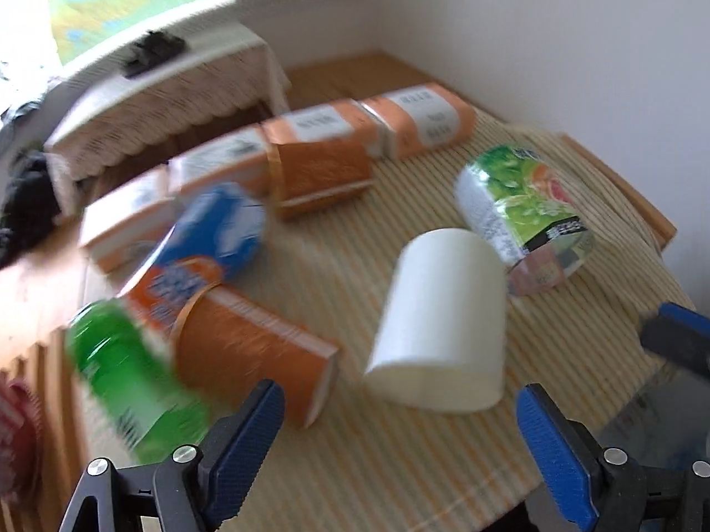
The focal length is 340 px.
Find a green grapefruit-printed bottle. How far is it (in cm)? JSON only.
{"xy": [522, 216], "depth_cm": 22.1}
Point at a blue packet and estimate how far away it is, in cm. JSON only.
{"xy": [217, 233], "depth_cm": 22.1}
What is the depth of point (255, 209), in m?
0.246
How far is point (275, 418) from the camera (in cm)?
10.4
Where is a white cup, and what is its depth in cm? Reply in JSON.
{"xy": [441, 322], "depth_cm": 16.9}
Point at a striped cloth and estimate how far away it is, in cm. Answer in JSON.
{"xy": [400, 466], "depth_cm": 19.1}
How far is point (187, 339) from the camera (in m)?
0.161
